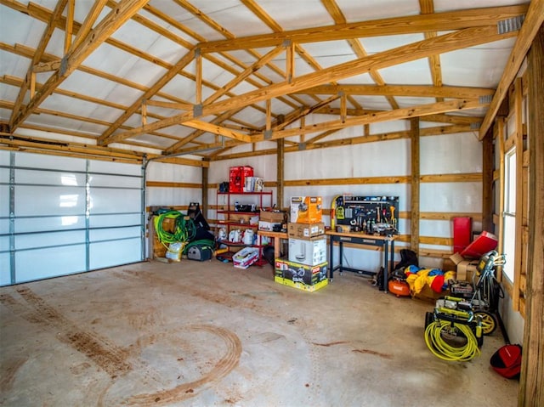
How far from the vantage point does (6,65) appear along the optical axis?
367cm

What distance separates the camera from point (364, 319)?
3691mm

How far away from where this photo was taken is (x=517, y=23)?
2.12m

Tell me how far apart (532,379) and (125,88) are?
19.7 ft

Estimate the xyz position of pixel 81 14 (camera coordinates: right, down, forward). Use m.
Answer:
(-2.23, -2.21, 3.20)

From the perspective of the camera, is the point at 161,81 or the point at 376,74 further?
the point at 161,81

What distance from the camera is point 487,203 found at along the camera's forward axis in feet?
14.9

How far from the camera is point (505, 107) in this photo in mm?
3537

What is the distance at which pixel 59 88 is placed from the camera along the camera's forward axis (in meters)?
4.36

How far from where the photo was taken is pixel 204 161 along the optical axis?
8695 millimetres

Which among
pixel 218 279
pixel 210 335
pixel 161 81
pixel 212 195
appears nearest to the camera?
pixel 210 335

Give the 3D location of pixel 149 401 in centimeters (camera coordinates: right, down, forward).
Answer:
(-99, 159, 221)

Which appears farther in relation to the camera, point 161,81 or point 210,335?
point 161,81

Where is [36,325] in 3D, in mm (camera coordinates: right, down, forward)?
(-2978, 1551, 3473)

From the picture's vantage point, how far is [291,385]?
240cm

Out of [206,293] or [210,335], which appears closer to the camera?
[210,335]

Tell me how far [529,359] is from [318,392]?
5.08 ft

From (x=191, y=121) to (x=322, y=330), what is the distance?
11.8ft

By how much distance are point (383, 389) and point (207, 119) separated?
19.3 ft

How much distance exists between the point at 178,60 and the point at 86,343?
13.2ft

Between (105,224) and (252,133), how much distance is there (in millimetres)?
4171

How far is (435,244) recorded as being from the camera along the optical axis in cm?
513

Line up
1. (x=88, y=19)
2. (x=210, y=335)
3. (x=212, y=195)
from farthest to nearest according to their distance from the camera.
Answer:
(x=212, y=195) > (x=210, y=335) > (x=88, y=19)
